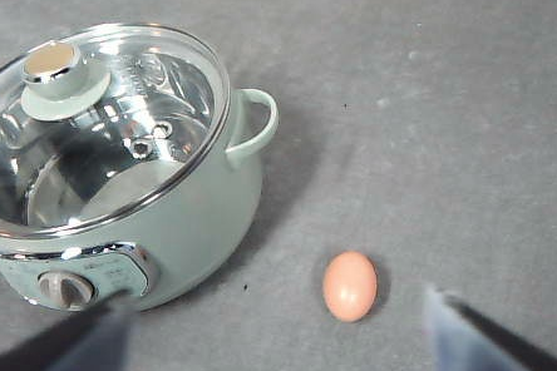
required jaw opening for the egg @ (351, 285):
44 millimetres
